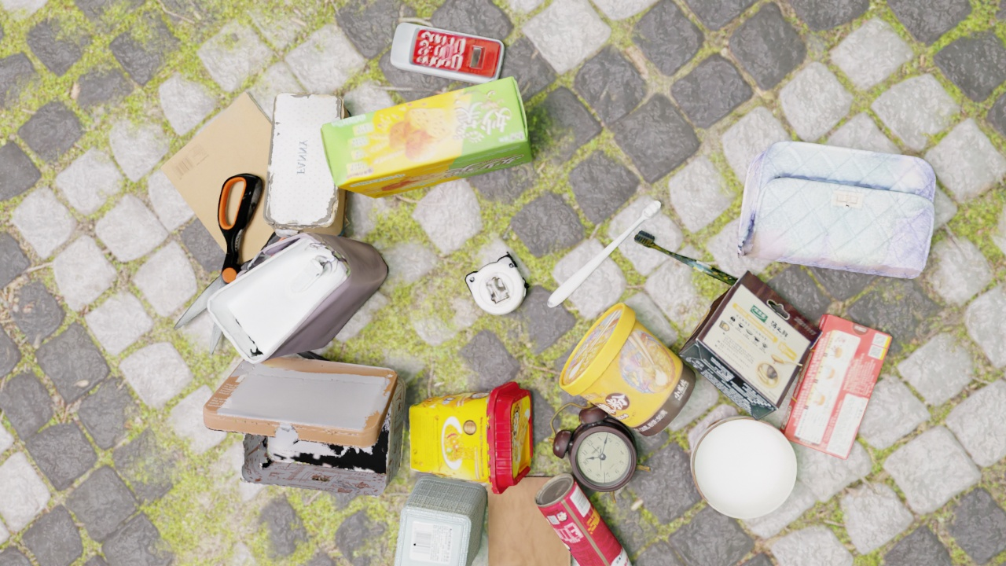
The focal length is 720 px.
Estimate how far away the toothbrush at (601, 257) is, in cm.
85.8
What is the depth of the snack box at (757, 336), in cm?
80.7
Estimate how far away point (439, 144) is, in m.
0.769
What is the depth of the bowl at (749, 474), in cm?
82.3
